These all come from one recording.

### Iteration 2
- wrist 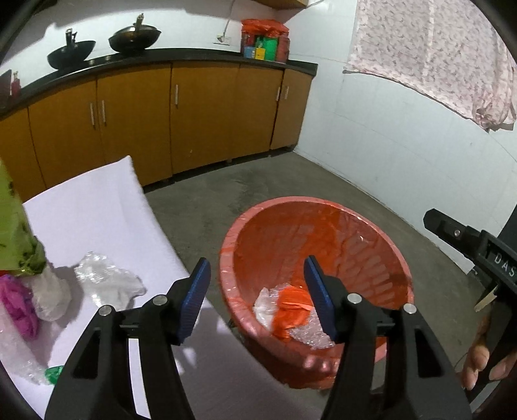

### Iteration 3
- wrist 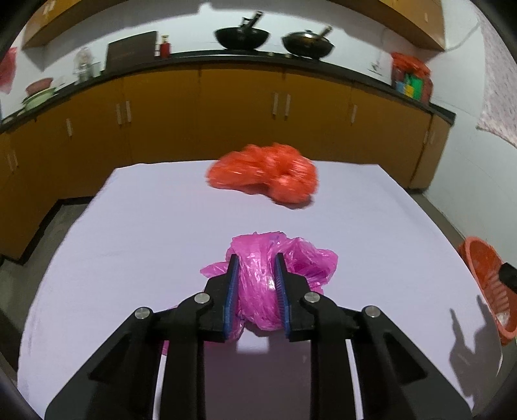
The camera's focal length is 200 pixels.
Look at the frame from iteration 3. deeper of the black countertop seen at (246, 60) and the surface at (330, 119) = The surface at (330, 119).
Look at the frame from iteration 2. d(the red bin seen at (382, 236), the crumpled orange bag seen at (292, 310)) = 8 inches.
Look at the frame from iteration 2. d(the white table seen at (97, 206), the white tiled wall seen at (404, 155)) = 60 inches.
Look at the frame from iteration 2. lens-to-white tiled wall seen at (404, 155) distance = 41 inches.
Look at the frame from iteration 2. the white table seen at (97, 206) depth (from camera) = 9 inches.
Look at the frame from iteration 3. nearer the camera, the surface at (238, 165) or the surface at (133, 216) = The surface at (133, 216).
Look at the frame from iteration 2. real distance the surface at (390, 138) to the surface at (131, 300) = 59 inches.
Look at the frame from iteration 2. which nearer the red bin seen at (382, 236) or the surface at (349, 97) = The red bin seen at (382, 236).
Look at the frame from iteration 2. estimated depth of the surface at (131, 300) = 6 inches.
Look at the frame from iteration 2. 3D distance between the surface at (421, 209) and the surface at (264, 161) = 49 inches.
